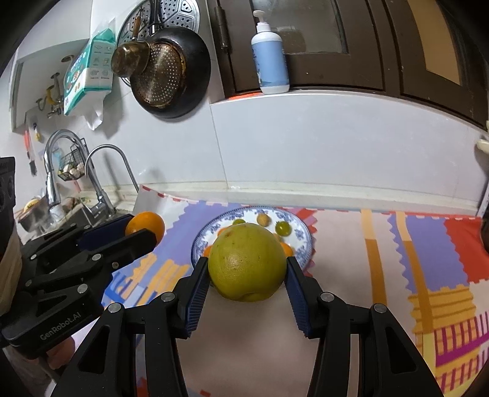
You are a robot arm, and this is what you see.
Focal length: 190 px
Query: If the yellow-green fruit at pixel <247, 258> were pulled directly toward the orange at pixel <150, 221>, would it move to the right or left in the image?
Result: left
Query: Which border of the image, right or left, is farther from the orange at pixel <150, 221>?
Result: right
